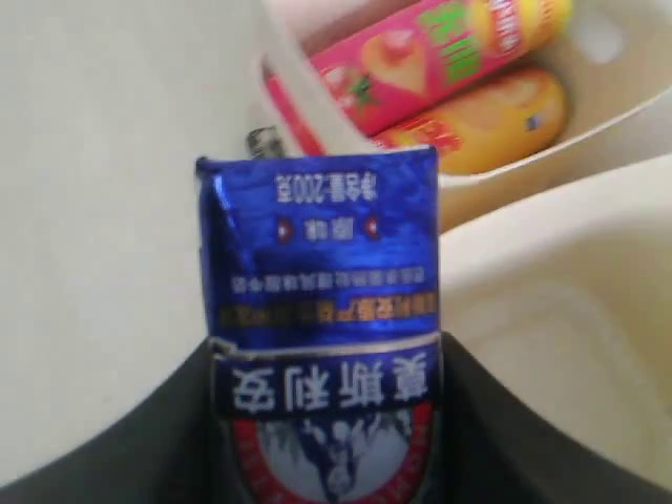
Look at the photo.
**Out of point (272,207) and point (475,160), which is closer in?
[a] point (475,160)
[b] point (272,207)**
b

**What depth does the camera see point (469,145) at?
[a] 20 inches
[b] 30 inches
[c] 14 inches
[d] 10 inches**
c

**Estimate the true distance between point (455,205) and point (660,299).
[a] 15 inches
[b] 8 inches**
b

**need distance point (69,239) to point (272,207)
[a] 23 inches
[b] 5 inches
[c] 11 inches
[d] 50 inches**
c

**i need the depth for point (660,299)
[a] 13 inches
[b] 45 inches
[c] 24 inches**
a

